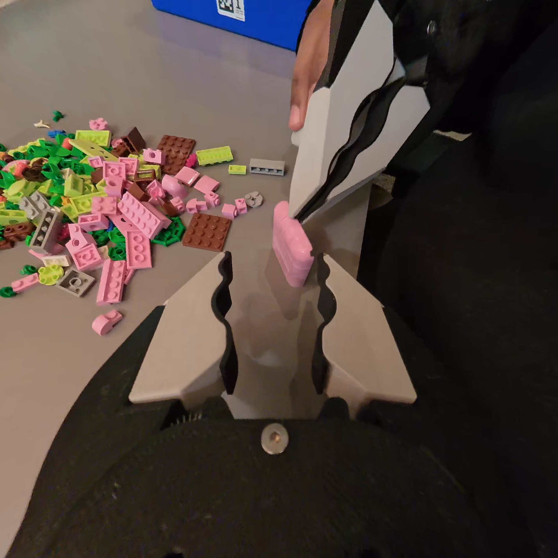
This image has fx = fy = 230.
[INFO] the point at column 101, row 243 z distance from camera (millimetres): 181
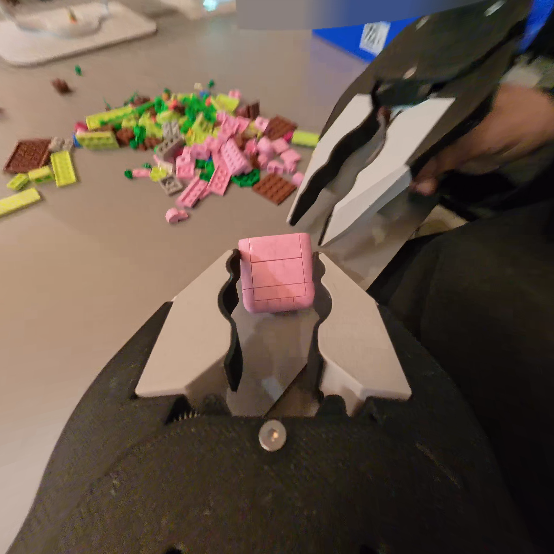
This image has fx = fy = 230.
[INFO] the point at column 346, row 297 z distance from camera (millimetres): 97
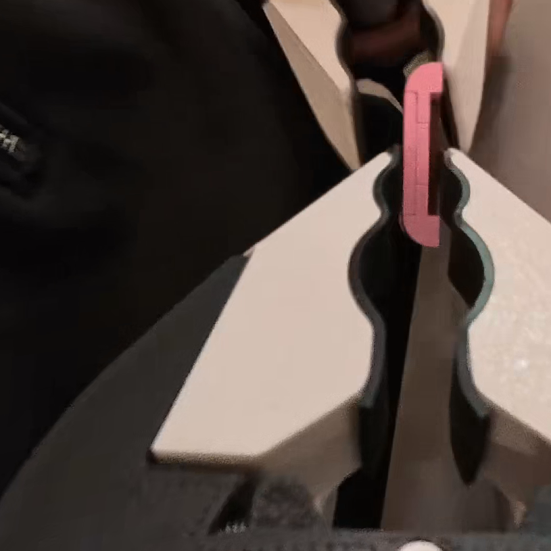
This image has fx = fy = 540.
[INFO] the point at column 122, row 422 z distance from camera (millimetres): 78
